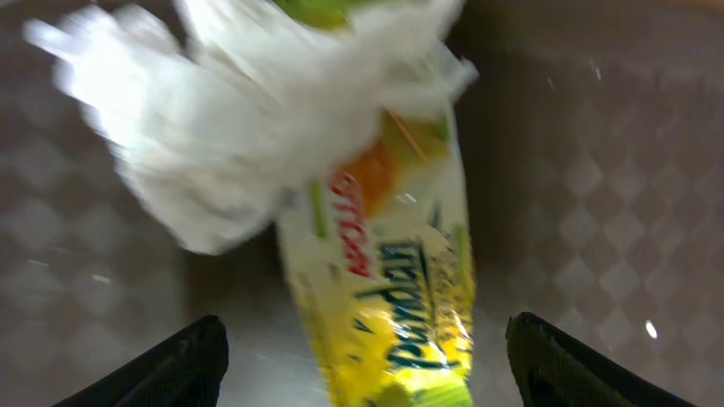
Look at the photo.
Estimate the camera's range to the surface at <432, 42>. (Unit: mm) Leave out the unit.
96
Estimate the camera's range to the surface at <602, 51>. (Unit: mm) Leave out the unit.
129
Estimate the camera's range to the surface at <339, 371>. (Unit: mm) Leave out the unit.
102
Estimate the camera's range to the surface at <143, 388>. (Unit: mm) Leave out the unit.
65
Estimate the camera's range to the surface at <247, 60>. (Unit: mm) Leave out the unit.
84
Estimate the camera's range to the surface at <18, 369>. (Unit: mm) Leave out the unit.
107
